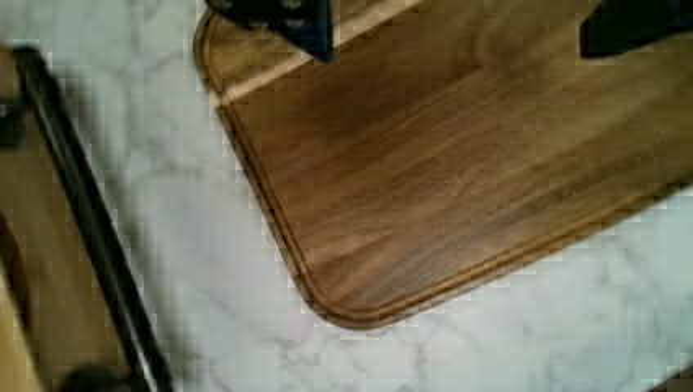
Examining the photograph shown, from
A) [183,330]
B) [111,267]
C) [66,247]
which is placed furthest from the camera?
[183,330]

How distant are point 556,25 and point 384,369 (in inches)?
12.05

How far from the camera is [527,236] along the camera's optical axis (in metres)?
0.390

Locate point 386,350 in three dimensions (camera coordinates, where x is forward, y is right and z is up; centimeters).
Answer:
(40.4, 2.6, -12.8)

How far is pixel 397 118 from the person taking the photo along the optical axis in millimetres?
407

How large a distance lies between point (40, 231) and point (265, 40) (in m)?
0.227

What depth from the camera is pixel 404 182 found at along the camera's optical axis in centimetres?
40.1

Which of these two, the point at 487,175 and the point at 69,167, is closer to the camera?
the point at 69,167

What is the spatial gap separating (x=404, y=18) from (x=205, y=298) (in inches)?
11.25

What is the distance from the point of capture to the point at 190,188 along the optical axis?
1.430 ft

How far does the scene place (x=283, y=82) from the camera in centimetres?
42.2

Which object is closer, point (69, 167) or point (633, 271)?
point (69, 167)

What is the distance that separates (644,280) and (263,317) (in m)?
0.301

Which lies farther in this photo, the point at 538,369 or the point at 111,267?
the point at 538,369

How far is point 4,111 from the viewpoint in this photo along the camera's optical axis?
357mm

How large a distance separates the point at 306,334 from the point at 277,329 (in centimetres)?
2.5

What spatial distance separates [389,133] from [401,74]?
0.049m

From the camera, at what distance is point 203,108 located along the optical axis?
1.442 ft

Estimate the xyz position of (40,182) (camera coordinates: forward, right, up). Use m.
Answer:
(0.382, -0.237, 0.006)

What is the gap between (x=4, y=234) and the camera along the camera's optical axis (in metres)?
0.328

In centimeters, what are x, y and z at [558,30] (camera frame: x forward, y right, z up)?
(40.1, 16.2, 12.7)

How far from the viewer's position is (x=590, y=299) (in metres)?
0.392

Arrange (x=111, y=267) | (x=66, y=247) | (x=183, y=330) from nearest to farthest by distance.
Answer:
(x=111, y=267) → (x=66, y=247) → (x=183, y=330)
